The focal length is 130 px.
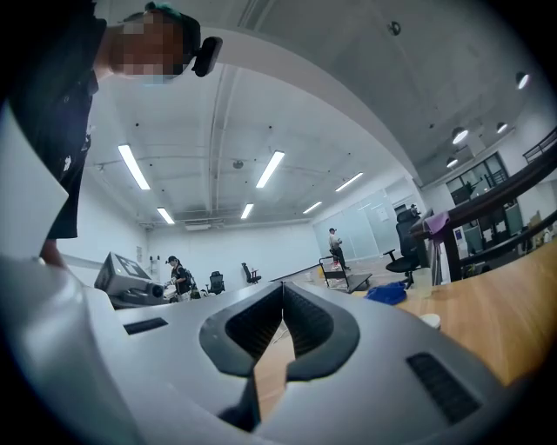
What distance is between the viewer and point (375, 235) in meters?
4.431

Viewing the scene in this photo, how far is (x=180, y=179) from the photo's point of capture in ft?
9.474

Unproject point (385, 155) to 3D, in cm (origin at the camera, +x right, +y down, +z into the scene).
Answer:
(380.2, -230.5, 381.7)

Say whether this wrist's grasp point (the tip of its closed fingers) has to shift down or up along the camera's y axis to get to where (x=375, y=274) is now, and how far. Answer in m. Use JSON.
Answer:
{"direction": "down", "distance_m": 1.311}

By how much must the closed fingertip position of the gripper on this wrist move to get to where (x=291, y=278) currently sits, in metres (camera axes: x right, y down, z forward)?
(0.442, 2.544, 5.158)

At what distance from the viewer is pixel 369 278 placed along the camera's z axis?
251.5 cm

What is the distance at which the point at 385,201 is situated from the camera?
4.039 metres

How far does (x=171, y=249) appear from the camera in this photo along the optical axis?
4.336 meters

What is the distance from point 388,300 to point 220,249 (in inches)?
224.61

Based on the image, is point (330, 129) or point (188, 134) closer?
point (188, 134)

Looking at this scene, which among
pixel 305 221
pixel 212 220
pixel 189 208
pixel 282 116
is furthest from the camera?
pixel 305 221

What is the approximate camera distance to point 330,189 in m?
6.181

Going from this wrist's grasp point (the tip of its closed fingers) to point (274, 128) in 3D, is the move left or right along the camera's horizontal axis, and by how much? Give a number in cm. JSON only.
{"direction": "left", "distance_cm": 15.4}

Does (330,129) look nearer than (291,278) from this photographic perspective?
Yes

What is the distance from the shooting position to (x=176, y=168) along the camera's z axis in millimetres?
2516

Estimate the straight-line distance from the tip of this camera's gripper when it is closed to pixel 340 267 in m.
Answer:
2.687

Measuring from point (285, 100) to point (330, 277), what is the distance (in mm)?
3531

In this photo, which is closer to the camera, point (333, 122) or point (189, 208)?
point (333, 122)

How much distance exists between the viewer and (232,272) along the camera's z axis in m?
5.006

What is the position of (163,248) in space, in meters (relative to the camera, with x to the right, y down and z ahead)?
(-4.820, 1.245, 4.188)

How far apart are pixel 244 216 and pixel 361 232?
4777 millimetres

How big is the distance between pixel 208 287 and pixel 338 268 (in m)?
4.807

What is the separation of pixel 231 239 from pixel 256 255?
4.187 feet

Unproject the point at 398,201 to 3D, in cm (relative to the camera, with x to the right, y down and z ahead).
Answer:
(438.1, -61.9, 396.4)

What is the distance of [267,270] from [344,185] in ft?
15.489

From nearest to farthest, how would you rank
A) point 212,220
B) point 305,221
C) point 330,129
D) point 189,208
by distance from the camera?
point 330,129 → point 189,208 → point 212,220 → point 305,221

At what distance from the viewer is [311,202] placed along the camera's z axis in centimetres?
700.1
